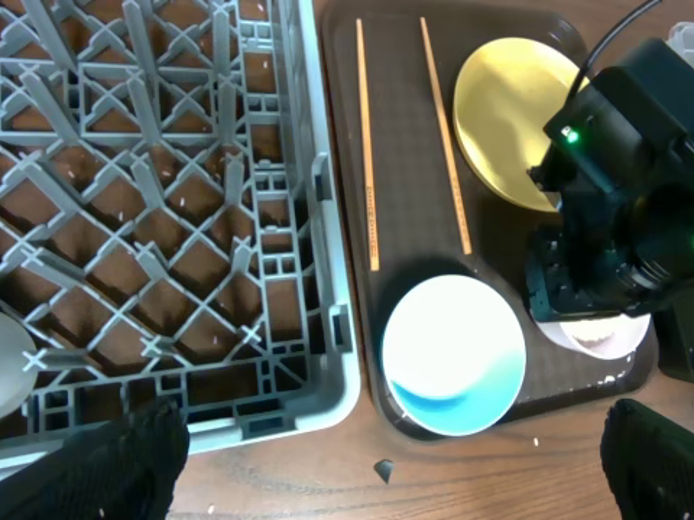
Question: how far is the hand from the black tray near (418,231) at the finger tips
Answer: 329 mm

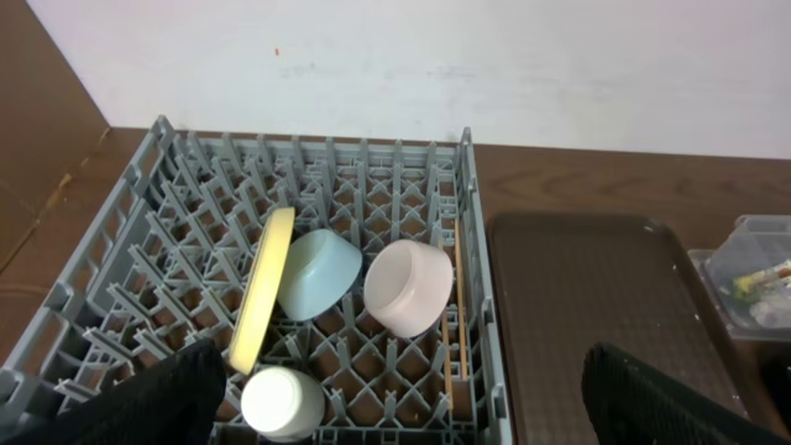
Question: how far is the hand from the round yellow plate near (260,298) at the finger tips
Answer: 293 mm

